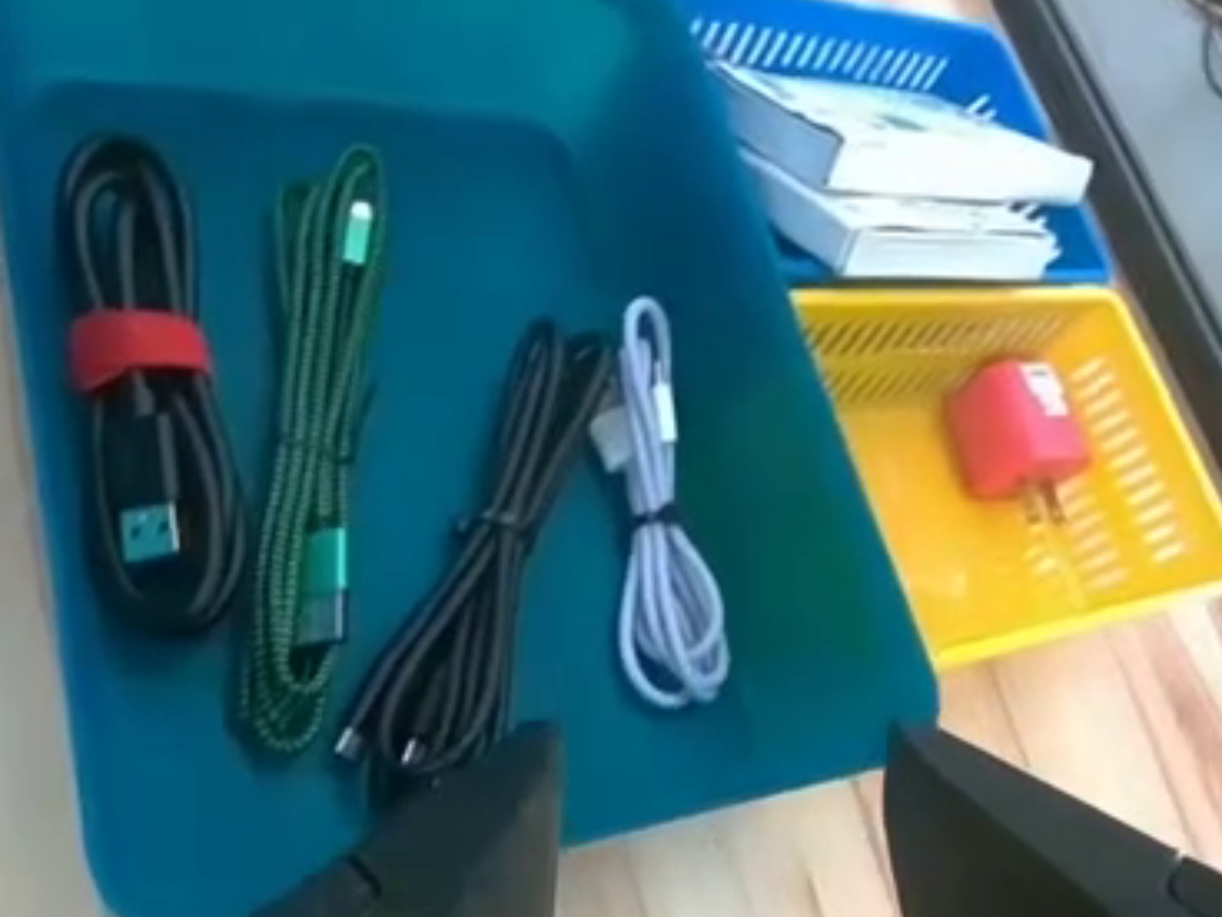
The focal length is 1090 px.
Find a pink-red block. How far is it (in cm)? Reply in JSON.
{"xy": [1014, 426], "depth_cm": 38.0}
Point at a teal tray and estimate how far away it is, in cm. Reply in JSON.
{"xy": [718, 539], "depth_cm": 32.8}
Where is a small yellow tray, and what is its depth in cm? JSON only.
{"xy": [1120, 539], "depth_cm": 38.7}
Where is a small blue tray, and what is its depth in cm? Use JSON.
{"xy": [891, 38], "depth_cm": 40.2}
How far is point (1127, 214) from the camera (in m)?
0.51
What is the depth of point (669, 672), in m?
0.31
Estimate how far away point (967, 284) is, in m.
0.35
